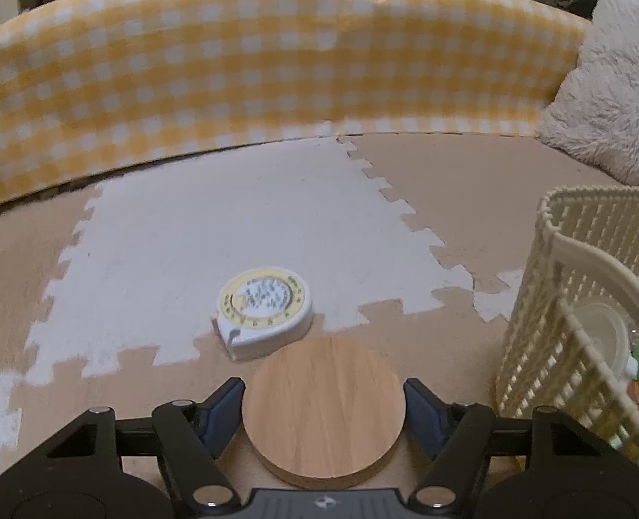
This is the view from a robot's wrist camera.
### Report the depth value at the spot at pixel (x=545, y=167).
0.403 metres

### Which is closer to where the photo was taken from, the spot at pixel (x=458, y=251) or the spot at pixel (x=180, y=44)?
the spot at pixel (x=458, y=251)

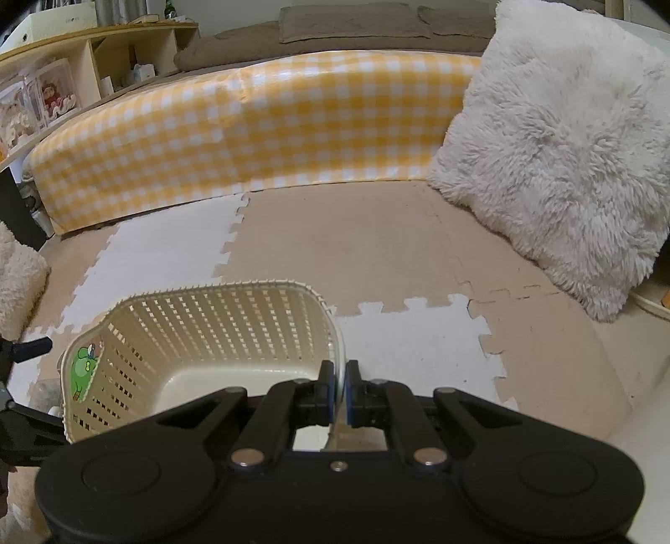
### Report the depth value at the spot at pixel (x=480, y=198).
0.375 metres

### Which is closer to where the photo was taken from, the spot at pixel (x=270, y=411) or the spot at pixel (x=356, y=290)?
the spot at pixel (x=270, y=411)

